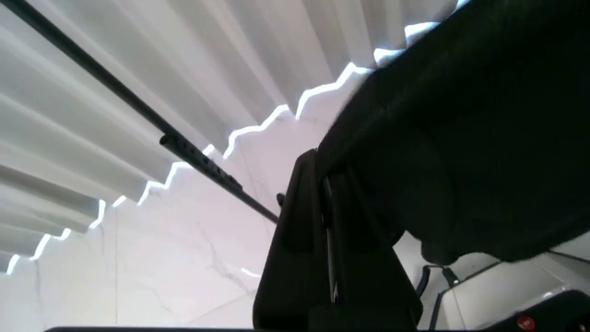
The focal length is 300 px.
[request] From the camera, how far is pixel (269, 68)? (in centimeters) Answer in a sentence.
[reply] Measured from the camera, pixel (269, 68) is 126.9 centimeters away.
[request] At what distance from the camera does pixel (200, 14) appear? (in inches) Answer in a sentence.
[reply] The range from the camera to pixel (200, 14) is 39.6 inches.
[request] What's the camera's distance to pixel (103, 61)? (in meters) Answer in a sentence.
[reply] The z-distance from the camera to pixel (103, 61) is 1.006 meters.
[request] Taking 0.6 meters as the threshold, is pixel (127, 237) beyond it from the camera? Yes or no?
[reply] yes
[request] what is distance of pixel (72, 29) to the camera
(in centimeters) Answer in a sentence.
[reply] From where the picture was taken, pixel (72, 29) is about 90.5 centimeters away.
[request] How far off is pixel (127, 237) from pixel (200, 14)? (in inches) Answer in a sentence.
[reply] The vector from pixel (200, 14) to pixel (127, 237) has a length of 43.2 inches.
